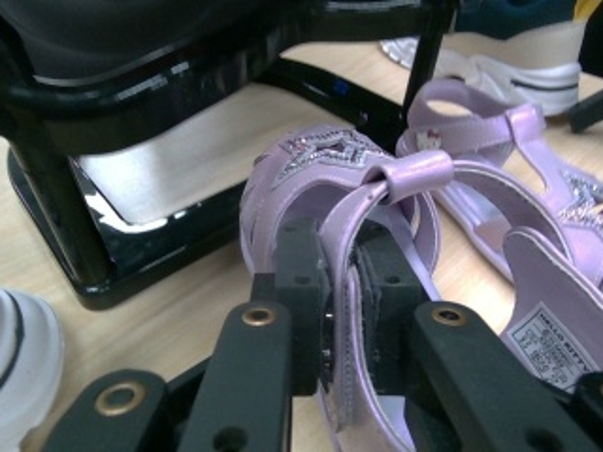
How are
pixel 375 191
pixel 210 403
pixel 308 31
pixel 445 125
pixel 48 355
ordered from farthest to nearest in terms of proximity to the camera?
pixel 445 125 → pixel 308 31 → pixel 48 355 → pixel 375 191 → pixel 210 403

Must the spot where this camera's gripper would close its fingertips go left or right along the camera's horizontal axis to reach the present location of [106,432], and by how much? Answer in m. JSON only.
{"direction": "left", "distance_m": 0.030}

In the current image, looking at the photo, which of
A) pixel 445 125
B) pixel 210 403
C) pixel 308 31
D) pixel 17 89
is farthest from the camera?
pixel 445 125

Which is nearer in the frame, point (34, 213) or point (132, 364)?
point (132, 364)

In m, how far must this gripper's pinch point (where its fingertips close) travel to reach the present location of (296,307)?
0.036

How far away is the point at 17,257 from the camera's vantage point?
0.213 m

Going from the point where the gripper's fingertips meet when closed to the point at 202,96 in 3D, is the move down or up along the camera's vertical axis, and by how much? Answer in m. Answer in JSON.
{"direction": "up", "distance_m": 0.055}

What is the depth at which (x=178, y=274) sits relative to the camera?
212mm

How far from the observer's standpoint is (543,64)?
1.107ft

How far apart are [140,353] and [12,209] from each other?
13.4 centimetres

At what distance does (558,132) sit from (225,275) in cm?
30.0

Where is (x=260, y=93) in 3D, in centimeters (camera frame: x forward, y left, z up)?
(35.8, 3.6, 11.6)

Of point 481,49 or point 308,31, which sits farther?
point 481,49

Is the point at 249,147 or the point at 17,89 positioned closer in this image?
the point at 17,89

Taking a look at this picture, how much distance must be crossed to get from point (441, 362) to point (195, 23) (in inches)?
5.64

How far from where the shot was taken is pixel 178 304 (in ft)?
0.652

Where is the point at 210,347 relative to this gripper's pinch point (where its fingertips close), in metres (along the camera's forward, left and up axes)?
(0.070, 0.048, -0.047)

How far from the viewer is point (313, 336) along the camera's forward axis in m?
0.080

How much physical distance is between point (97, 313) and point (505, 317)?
0.199 m

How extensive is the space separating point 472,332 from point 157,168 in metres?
0.249

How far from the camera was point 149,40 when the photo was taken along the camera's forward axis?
14.1 cm

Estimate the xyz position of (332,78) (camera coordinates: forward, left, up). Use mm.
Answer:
(361, -27, 130)

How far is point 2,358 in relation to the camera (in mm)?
135

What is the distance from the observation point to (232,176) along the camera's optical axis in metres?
0.273

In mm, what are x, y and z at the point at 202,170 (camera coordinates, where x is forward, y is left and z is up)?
(276, 67, 38)

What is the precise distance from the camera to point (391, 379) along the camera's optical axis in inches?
3.27

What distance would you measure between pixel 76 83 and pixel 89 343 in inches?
4.49
